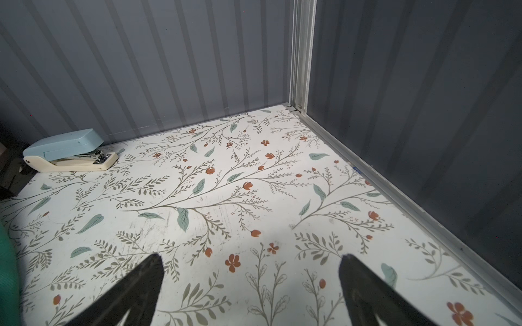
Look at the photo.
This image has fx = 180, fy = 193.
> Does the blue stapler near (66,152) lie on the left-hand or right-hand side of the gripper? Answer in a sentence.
For alignment with the blue stapler near (66,152), the direction of travel is left.
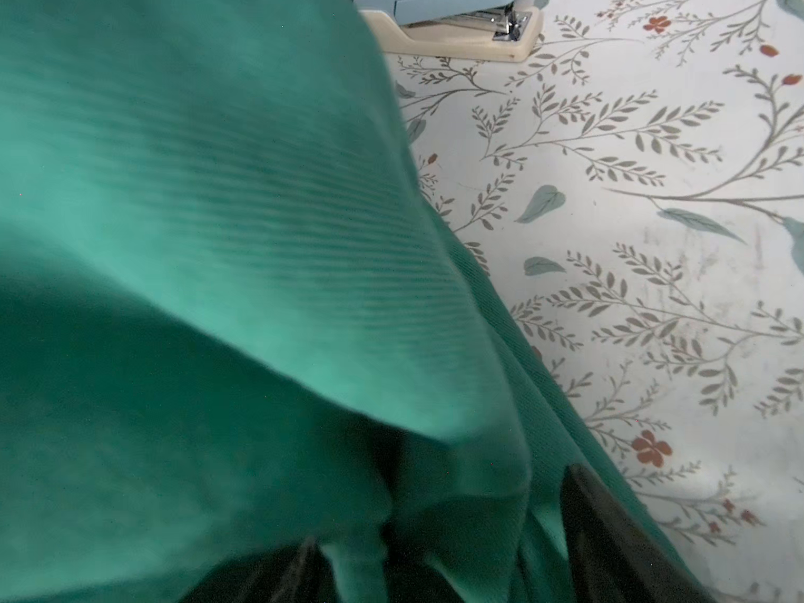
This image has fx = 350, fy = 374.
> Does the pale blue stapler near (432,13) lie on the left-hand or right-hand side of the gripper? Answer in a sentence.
For alignment with the pale blue stapler near (432,13), the direction of travel is left.
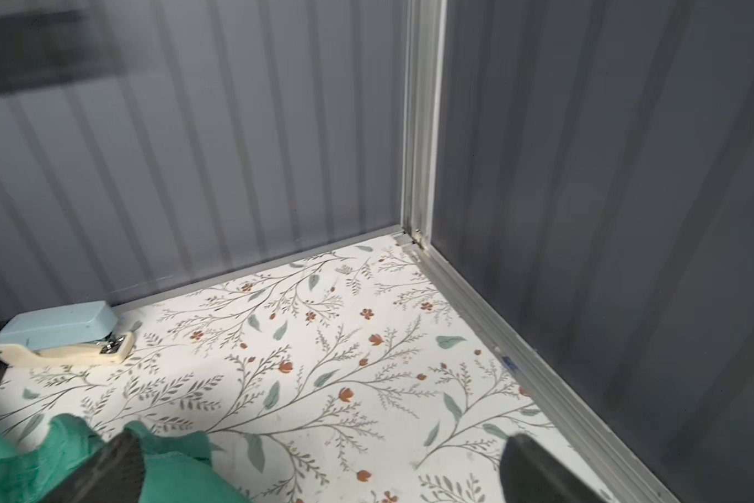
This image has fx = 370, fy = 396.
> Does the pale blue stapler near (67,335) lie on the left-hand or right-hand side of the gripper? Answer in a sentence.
For alignment with the pale blue stapler near (67,335), the direction of travel is left.
